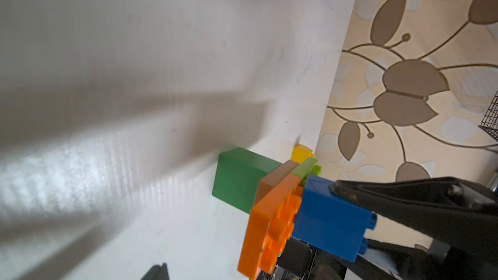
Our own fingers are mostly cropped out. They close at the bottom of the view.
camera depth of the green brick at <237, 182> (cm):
16.2
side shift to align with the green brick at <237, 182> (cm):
0.3 to the left
